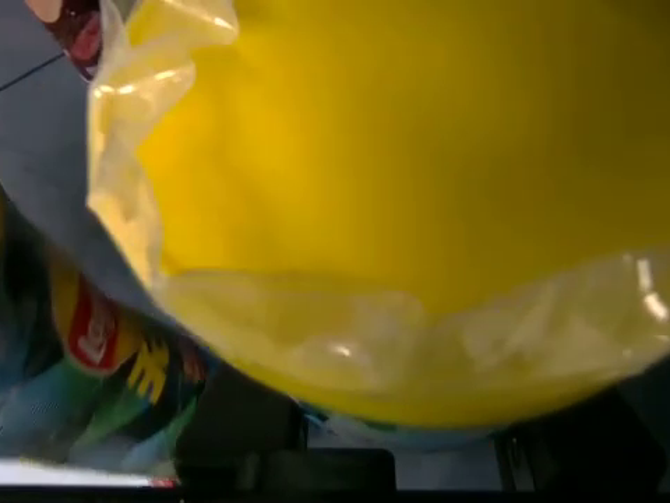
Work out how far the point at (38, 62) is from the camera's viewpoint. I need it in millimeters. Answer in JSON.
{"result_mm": 476}
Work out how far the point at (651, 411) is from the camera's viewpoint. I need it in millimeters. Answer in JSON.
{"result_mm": 243}
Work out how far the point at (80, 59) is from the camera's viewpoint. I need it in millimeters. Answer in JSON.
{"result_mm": 410}
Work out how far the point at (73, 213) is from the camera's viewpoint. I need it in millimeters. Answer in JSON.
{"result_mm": 364}
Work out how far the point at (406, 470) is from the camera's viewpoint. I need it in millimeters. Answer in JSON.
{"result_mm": 245}
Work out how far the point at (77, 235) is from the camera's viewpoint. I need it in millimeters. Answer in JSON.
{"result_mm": 352}
